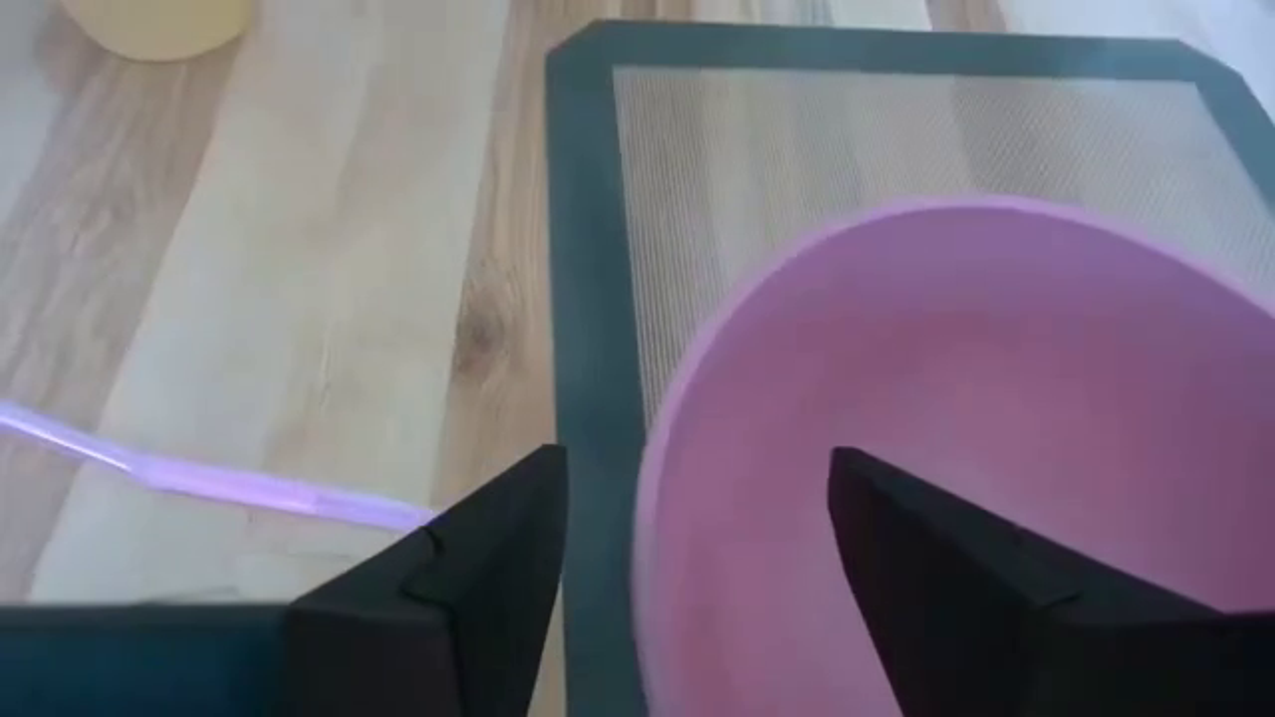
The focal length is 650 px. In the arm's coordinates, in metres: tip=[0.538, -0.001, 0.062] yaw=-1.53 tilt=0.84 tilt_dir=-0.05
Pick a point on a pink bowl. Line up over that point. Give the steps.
Pink bowl: pixel (1068, 439)
Where the gripper would land: (656, 549)
Error right in the picture ≈ 0.098 m
Error up in the picture ≈ 0.022 m
Picture right, in the arm's axes = (cos(yaw), sin(yaw)) = (cos(-1.53), sin(-1.53)) = (0.041, -0.999)
Picture up, in the arm's axes = (-sin(yaw), cos(yaw)) = (0.999, 0.041)
Move = error right × picture right + error up × picture up = 0.098 × (0.041, -0.999) + 0.022 × (0.999, 0.041) = (0.026, -0.097) m
New position = tip + move = (0.538, -0.001) + (0.026, -0.097) = (0.564, -0.098) m
Distance to move = √(0.026² + (-0.097)²) = 0.100 m
Lined up before moving (within 0.02 m)? 0.100 ≥ 0.02, so no
